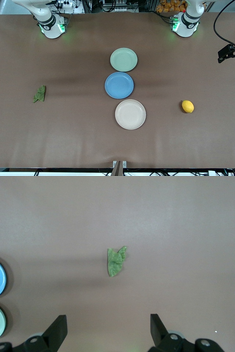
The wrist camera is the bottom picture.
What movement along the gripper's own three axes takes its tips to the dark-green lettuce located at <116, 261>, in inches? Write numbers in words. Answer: Zero inches to the right, then one inch up, then sixteen inches forward
